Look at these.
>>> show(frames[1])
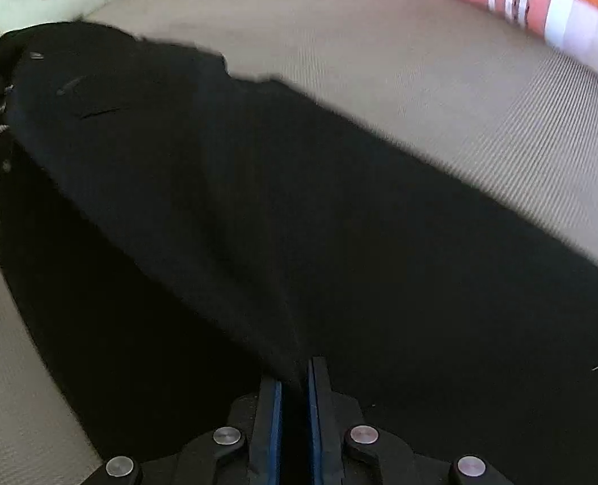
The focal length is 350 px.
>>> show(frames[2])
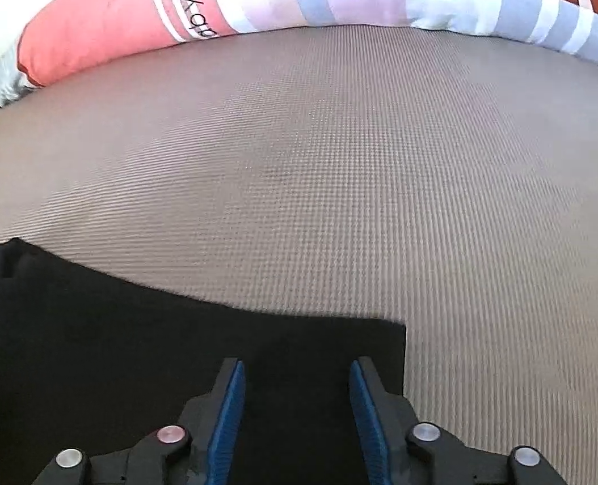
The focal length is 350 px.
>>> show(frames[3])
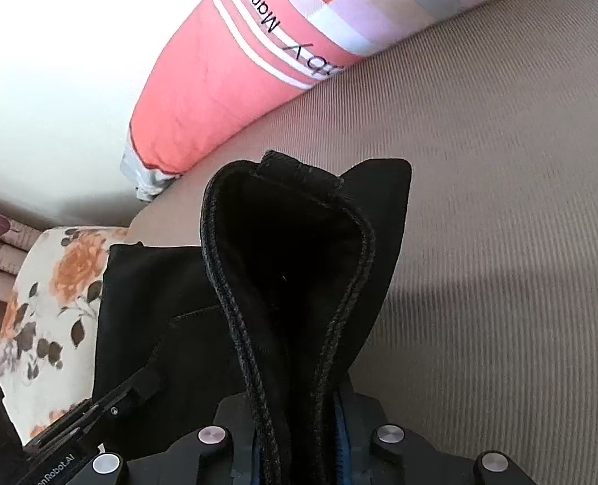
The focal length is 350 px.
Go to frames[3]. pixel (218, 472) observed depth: 6.5 cm.
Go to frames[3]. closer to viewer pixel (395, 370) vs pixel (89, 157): Pixel (395, 370).
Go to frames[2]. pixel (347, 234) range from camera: 18.4 cm.
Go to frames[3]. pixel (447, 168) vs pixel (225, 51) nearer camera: Pixel (447, 168).
